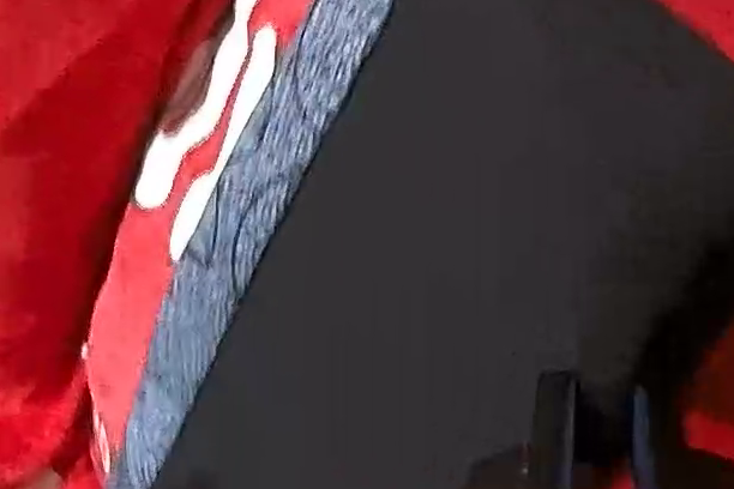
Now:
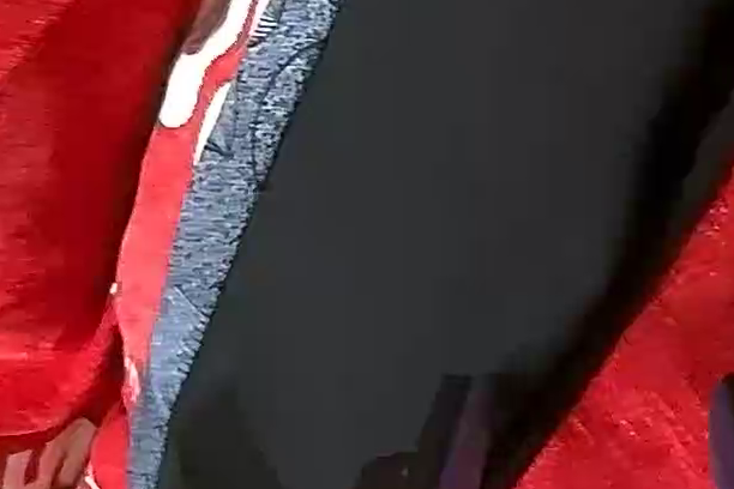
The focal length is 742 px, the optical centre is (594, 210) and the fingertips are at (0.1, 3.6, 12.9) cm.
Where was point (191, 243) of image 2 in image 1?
[170, 343]
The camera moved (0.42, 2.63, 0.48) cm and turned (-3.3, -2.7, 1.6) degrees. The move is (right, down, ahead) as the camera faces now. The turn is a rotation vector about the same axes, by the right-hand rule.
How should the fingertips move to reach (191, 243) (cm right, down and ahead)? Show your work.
Match in image 1: (170, 343)
Lens distortion: too large to triangulate
Depth by eye ~ 24.3 cm
Right of the camera ~ -14.8 cm
Down from the camera ~ 1.2 cm
From the fingertips = (right, down, depth) - fingertips = (-14.8, 1.2, 24.3) - (0.1, 3.6, 12.9) = (-14.9, -2.4, 11.4) cm
Is that point where the fingertips would close? no
